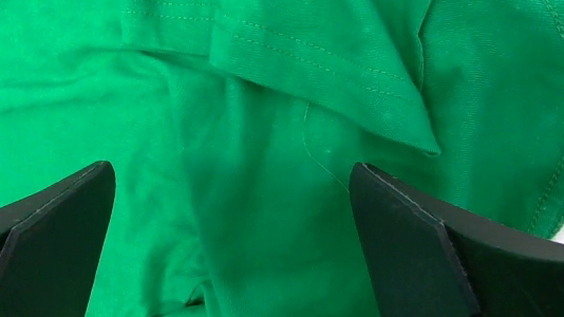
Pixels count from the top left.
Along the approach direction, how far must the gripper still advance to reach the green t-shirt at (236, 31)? 62mm
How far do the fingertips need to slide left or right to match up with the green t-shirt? 5mm to the right
